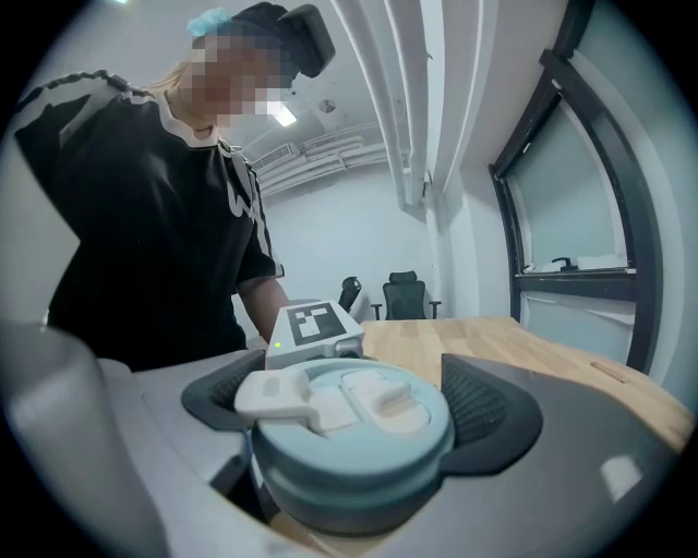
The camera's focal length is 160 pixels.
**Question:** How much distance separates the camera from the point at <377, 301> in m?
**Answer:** 2.27 metres

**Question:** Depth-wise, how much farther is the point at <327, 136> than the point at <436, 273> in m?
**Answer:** 0.33 metres

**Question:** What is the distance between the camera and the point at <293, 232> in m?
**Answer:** 2.75 metres

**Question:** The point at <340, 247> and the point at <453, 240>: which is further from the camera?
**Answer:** the point at <340, 247>

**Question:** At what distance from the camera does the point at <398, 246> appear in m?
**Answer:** 2.18 metres

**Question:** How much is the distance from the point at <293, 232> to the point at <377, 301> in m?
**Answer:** 1.84 metres

